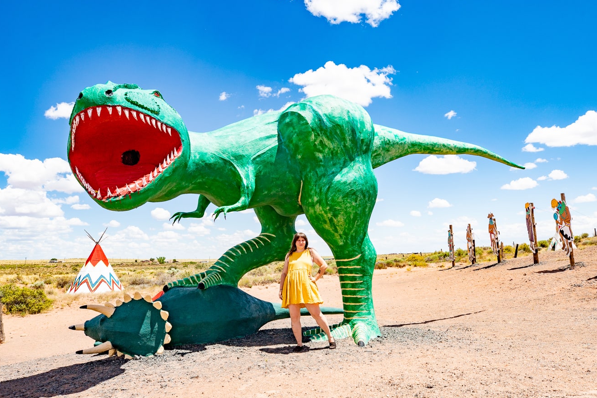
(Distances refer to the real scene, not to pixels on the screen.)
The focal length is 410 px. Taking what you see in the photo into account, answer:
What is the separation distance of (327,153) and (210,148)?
1244 mm

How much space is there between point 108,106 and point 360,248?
9.63 feet

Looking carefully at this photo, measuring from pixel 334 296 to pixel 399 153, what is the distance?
345 inches

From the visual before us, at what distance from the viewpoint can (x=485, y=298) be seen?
34.6 ft

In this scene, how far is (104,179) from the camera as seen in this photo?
3734mm

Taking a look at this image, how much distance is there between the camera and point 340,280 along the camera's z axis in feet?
15.8

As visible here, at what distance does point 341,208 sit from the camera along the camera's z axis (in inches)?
176

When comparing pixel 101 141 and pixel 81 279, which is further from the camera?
pixel 81 279

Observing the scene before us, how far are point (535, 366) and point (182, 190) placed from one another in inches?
139

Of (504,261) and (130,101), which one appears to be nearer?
(130,101)

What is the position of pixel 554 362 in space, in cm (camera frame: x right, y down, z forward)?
(221, 141, 351)

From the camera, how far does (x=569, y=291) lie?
921 cm

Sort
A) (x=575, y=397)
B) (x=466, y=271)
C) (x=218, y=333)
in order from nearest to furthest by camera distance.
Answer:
(x=575, y=397)
(x=218, y=333)
(x=466, y=271)

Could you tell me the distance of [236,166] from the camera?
431 cm

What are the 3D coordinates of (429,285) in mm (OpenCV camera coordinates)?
(4695, 3108, 14747)

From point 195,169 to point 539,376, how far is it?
3.45 meters

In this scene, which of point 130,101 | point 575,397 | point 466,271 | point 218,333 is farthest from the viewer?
point 466,271

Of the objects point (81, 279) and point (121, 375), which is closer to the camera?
point (121, 375)

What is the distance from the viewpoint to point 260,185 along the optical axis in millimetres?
4441

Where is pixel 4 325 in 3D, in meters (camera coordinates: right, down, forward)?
(-6.89, 2.96, 9.75)

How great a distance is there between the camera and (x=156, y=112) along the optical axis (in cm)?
363

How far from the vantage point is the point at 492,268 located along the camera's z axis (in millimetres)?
15725

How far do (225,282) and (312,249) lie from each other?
117 centimetres
